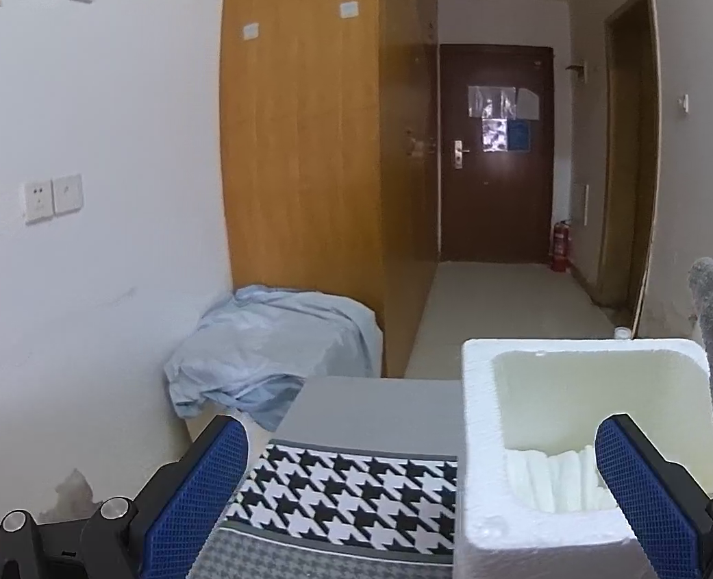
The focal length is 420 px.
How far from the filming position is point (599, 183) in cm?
255.2

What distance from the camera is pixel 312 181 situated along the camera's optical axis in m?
1.395

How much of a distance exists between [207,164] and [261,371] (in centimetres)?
75.1

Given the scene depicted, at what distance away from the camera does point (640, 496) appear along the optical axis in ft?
0.233

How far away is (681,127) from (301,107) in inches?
63.17

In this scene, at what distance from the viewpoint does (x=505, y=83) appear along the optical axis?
10.758 ft

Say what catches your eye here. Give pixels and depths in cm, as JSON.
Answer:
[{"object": "white foam box", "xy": [555, 538], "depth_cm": 11.6}, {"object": "wooden wardrobe", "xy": [308, 92], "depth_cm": 129.9}, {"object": "pale blue sheet", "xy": [274, 346], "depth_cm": 120.4}]

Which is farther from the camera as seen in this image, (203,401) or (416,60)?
(416,60)

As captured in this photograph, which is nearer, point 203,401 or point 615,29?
point 203,401

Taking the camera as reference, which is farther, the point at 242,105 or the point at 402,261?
the point at 402,261

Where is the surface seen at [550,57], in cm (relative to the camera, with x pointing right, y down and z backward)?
(166.0, -211.6, -308.0)

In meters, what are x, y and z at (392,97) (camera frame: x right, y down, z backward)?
(0.119, -0.728, -1.484)

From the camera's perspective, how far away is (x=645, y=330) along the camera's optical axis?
1.811 m

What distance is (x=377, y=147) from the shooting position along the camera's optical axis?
1306mm

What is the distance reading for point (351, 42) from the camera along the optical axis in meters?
1.211

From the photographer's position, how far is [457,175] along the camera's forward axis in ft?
11.970

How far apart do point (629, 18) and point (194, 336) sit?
273.8 cm

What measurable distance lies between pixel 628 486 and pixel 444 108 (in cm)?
387.2
